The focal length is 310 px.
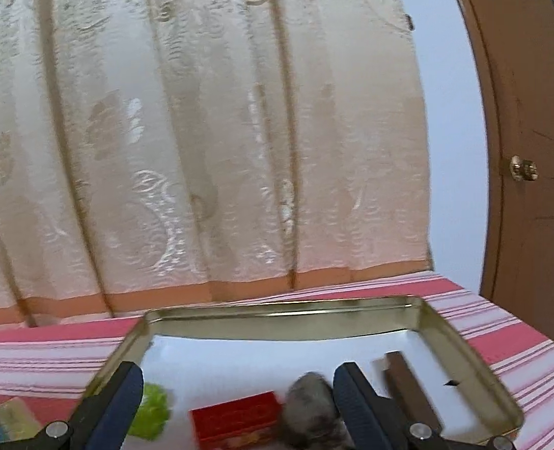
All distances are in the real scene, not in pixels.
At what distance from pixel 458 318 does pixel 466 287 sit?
0.362 m

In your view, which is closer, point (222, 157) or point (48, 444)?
point (48, 444)

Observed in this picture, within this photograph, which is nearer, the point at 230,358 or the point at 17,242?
the point at 230,358

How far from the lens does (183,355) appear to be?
281 millimetres

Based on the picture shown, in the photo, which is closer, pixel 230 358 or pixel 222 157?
pixel 230 358

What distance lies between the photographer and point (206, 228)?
41.6 cm

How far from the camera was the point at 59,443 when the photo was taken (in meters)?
0.048

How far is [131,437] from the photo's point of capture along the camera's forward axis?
0.567 feet

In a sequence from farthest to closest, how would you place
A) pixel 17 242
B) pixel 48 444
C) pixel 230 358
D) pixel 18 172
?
pixel 17 242, pixel 18 172, pixel 230 358, pixel 48 444

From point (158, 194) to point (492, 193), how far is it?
2.279 ft

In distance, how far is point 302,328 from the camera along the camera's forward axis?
30.5cm

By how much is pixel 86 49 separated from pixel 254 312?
1.320ft

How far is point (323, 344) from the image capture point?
0.982 ft

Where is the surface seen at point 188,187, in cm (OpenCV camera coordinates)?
(-11.2, -5.1, 38.9)

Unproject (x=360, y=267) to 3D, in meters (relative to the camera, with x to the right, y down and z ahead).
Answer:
(0.133, 0.063, 0.481)

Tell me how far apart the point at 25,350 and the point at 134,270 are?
195 millimetres

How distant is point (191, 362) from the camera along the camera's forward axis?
27.2 cm

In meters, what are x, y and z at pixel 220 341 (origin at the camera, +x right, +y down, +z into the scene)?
(-0.057, 0.119, 0.301)

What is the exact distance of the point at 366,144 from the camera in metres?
0.428

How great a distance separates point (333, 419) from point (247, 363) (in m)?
0.136

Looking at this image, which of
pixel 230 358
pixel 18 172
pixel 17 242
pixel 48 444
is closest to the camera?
pixel 48 444

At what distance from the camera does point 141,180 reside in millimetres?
367

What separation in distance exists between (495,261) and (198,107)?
0.733 meters
